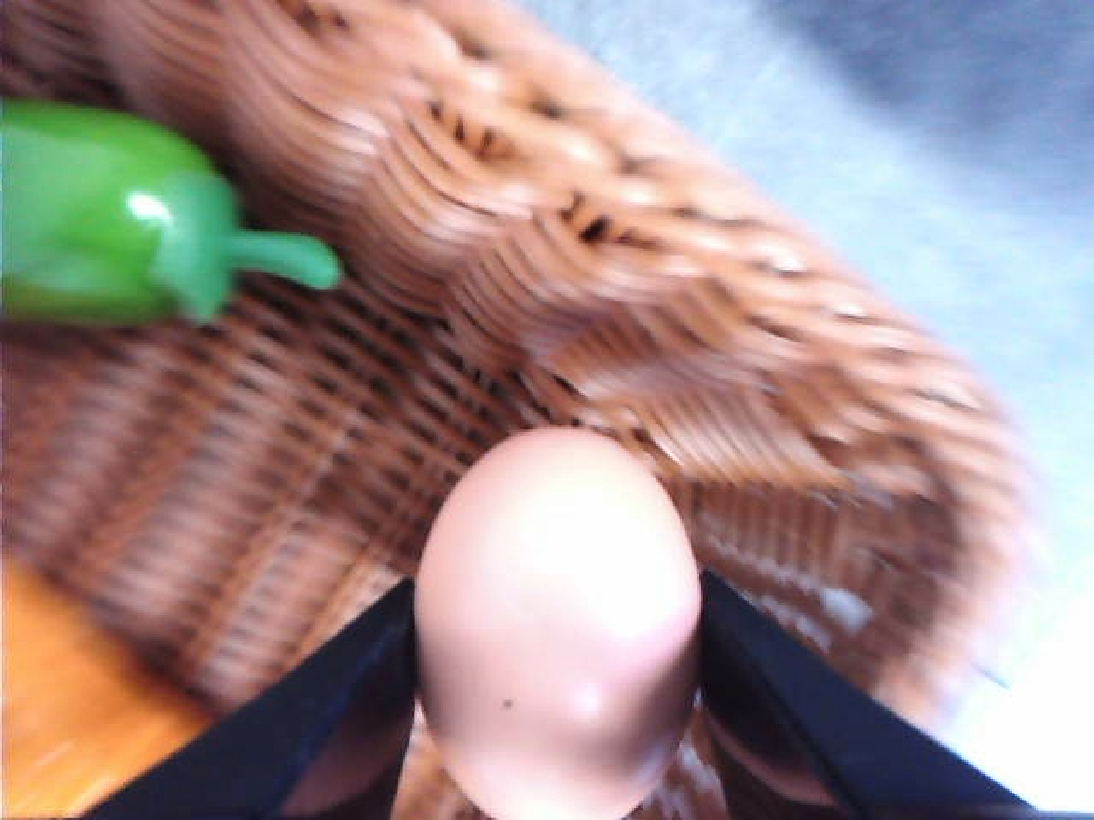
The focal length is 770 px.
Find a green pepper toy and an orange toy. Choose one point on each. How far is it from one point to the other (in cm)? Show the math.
Green pepper toy: at (120, 240), depth ≈ 10.4 cm
Orange toy: at (60, 726), depth ≈ 11.5 cm
Difference across the image ≈ 7.1 cm
Depth difference = 11.5 - 10.4 = 1.1 cm
Total distance = √(difference across the image² + depth difference²) = √(7.1² + 1.1²) = 7.2 cm
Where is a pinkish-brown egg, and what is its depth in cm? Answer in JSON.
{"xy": [556, 617], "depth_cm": 8.8}
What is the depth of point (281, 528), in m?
0.153
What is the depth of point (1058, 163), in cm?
17.1
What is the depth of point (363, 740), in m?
0.079
